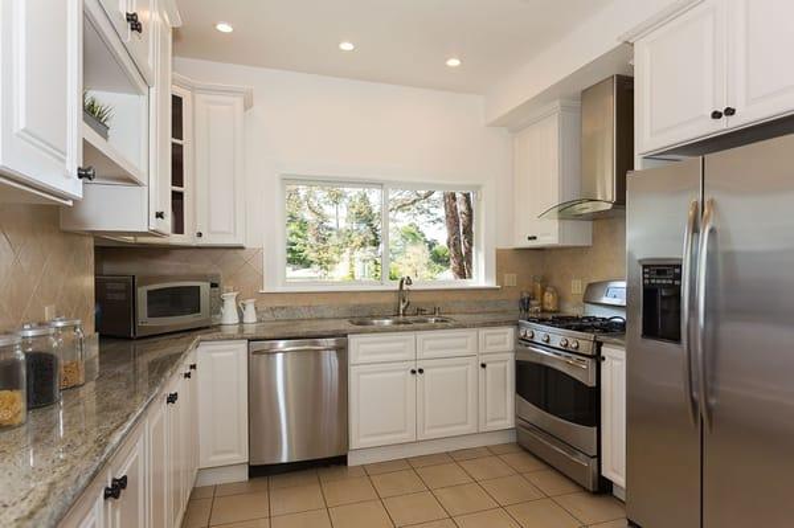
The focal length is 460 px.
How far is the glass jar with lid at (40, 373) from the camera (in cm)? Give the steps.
Edges: (37, 324), (45, 407)
True size: about 24.5 cm
Size in pixels = sqrt((45 - 37)^2 + (407 - 324)^2) = 83 px
Distance from the camera = focal length * true size / size in pixels = 460 * 24.5 / 83 = 135.8 cm
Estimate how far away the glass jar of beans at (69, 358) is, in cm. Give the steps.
Edges: (64, 317), (77, 387)
True size: about 23.6 cm
Size in pixels = sqrt((77 - 64)^2 + (387 - 317)^2) = 71 px
Distance from the camera = focal length * true size / size in pixels = 460 * 23.6 / 71 = 152.9 cm
